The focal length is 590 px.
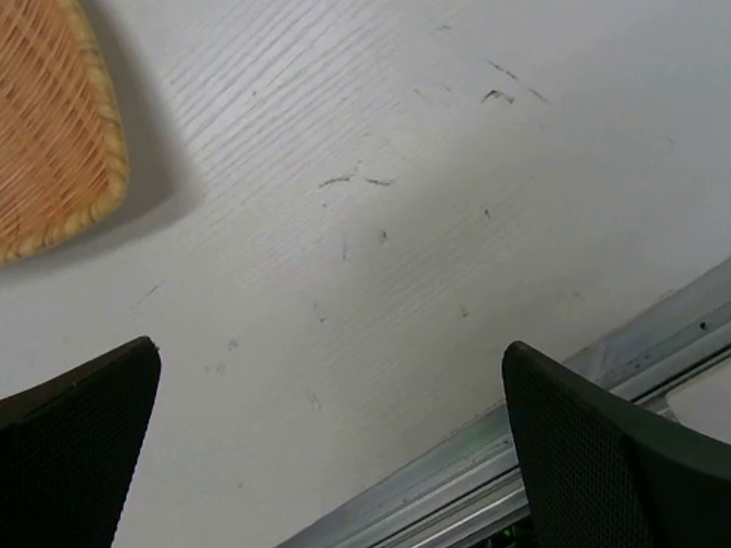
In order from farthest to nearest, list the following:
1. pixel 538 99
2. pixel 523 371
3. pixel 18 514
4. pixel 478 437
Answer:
pixel 478 437, pixel 538 99, pixel 523 371, pixel 18 514

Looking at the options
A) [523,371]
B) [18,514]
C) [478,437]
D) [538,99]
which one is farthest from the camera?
[478,437]

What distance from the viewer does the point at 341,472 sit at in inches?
12.33

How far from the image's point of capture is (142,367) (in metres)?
0.139

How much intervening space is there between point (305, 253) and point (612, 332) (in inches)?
6.17

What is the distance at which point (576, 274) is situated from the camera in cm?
28.3

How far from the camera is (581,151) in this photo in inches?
10.76

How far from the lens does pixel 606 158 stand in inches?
10.74

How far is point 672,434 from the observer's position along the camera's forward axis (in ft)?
0.292

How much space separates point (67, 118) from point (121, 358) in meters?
0.201

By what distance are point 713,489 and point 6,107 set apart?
0.333 metres

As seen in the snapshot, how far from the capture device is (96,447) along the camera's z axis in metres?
0.114

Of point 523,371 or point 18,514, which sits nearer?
point 18,514

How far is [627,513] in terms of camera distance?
0.269 feet

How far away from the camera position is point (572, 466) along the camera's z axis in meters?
0.103

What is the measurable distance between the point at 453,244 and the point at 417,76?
8.1cm

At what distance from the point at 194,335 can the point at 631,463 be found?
0.861 ft

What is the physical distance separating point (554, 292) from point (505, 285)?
0.078 ft

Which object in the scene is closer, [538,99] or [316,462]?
[538,99]

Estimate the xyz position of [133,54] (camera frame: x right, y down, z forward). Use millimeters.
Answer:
(-115, -109, 288)

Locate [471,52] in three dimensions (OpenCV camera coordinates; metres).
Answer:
(0.049, -0.102, 0.271)

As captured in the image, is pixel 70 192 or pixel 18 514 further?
pixel 70 192

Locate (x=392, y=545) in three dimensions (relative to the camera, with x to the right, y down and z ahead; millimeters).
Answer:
(15, 151, 320)
